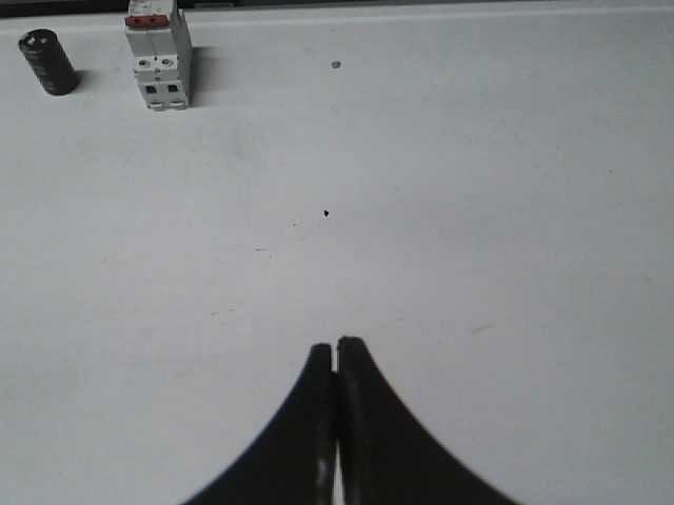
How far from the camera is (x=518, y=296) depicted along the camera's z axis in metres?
0.357

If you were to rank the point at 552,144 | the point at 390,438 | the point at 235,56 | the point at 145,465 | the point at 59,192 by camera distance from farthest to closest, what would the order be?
the point at 235,56
the point at 552,144
the point at 59,192
the point at 145,465
the point at 390,438

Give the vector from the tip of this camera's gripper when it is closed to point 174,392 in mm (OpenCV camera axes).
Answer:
(-100, 61, 202)

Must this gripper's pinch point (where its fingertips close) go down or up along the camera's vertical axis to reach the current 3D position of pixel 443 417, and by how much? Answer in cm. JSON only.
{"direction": "down", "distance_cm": 7.4}

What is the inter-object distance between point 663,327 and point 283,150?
0.989 feet

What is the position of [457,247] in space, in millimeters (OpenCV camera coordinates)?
(90, 5, 377)

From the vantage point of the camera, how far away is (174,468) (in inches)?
11.63

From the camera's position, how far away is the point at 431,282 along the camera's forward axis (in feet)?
1.186

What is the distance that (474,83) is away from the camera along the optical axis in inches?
18.56

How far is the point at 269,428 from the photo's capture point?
0.261 ft

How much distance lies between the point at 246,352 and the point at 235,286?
0.161ft

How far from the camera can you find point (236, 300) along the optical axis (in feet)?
1.157

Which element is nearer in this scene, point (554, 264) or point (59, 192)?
point (554, 264)

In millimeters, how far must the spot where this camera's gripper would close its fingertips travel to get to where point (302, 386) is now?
27

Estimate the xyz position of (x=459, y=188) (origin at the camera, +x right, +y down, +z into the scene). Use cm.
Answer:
(9.9, -4.0, 40.7)

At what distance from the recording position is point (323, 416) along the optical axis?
0.271 feet

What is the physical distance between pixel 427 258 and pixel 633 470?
174 mm

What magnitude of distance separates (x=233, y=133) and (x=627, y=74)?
1.188 feet

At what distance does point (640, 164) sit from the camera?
42.3 cm

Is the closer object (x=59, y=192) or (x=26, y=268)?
(x=26, y=268)

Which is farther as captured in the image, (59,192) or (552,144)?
(552,144)

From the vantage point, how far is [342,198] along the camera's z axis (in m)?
0.400

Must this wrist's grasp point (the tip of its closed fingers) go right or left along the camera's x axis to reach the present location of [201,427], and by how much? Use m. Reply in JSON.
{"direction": "left", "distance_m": 0.081}

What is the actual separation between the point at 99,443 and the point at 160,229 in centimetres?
14.9

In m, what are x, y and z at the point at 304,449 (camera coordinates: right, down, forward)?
(-0.004, 0.029, 0.073)

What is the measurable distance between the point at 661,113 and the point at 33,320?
52.2 centimetres

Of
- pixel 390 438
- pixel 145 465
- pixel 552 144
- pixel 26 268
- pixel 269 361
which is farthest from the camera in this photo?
pixel 552 144
